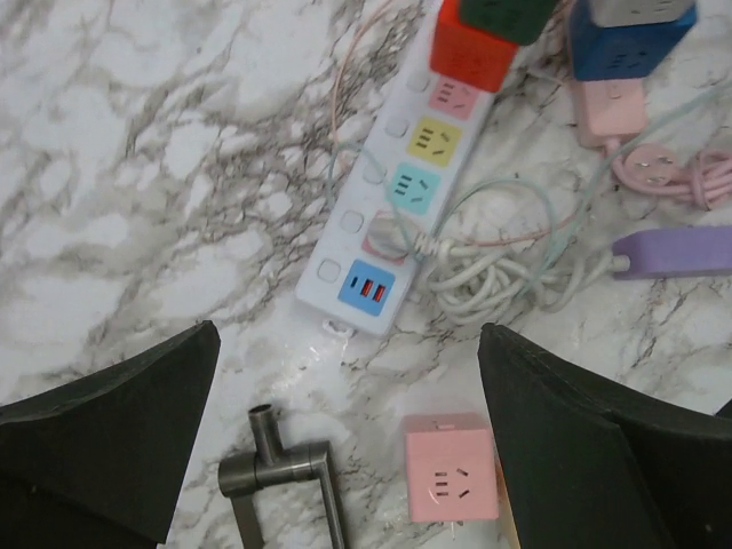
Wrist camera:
the yellow cube socket lateral position vs fingertips (centimeters): right 5.6
camera-to-yellow cube socket distance (centimeters): 34.9
